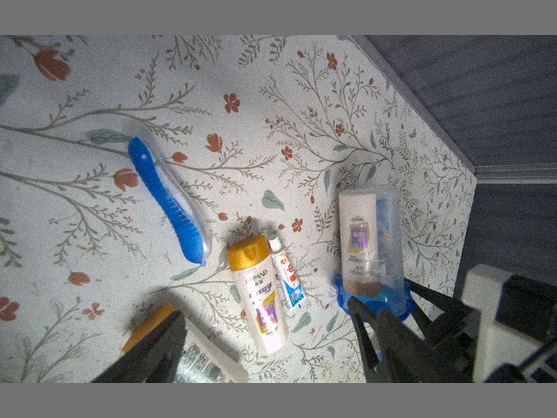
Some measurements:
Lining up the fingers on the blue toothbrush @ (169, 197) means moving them 8 cm to the left and 3 cm up.
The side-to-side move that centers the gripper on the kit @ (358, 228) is 9 cm to the right.
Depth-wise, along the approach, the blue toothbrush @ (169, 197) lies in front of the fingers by 8 cm.
